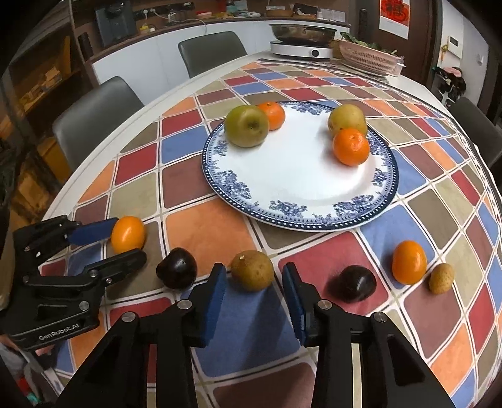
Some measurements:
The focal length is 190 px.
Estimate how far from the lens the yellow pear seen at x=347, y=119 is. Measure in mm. Around 174 mm.
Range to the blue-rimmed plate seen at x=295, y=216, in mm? Around 142 mm.
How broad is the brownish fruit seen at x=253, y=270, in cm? Around 2.4 cm.
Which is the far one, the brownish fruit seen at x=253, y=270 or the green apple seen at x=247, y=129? The green apple.
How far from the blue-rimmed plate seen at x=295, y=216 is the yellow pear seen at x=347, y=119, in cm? Around 13.0 cm.
